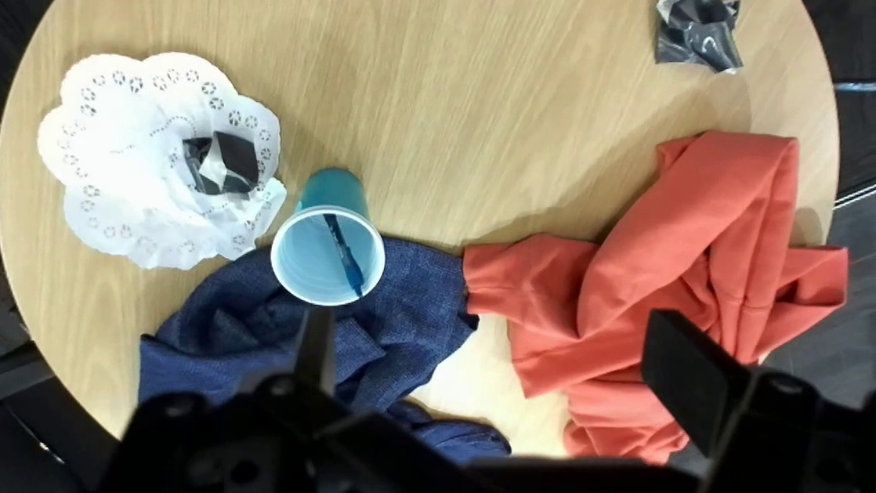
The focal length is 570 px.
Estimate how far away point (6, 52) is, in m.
1.213
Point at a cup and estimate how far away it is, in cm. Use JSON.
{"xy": [306, 262], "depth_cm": 54.4}
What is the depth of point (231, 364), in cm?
60.6
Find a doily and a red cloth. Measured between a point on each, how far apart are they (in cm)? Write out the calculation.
Doily: pixel (139, 105), depth ≈ 52.7 cm
Red cloth: pixel (696, 256), depth ≈ 57.9 cm
Difference across the image ≈ 55.6 cm
Depth difference = 57.9 - 52.7 = 5.2 cm
Total distance = √(difference across the image² + depth difference²) = √(55.6² + 5.2²) = 55.8 cm
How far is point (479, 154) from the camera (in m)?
0.581
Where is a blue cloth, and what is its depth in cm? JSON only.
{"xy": [222, 340], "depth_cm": 61.2}
